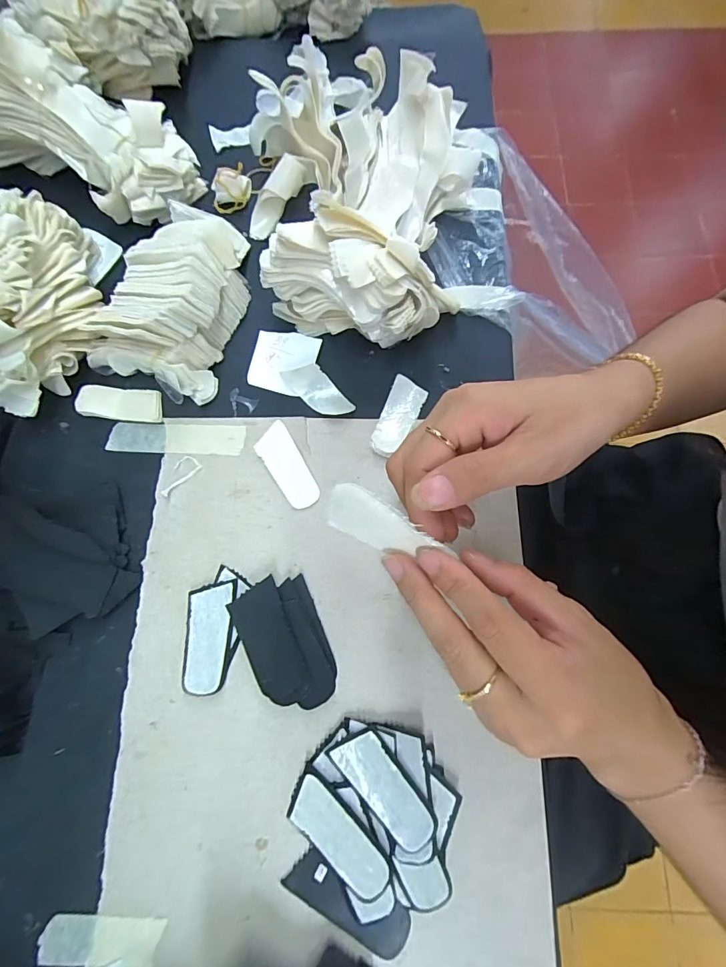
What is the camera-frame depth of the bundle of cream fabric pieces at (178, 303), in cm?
33.4
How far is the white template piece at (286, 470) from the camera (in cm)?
32.2
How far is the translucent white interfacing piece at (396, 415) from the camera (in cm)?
33.1
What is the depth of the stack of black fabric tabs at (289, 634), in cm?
28.5
